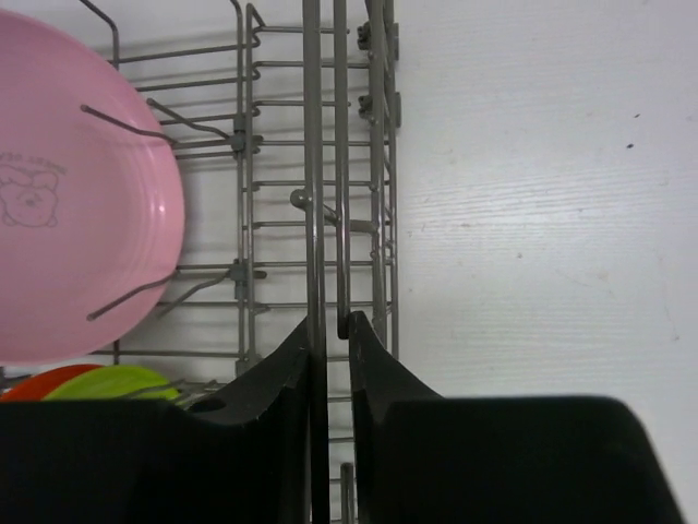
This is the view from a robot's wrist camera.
(1) Check: the surface at column 142, row 294 nearer than 70 centimetres to camera?
Solution: yes
(2) Find the pink plate. Give the pixel, then the depth in centimeters.
Solution: column 77, row 207, 27.7 centimetres
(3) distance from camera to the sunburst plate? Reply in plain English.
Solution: The camera can't see the sunburst plate from here.
(4) What's the depth to the surface at column 3, row 350? Reply in plain English.
Solution: Depth: 21.8 centimetres.
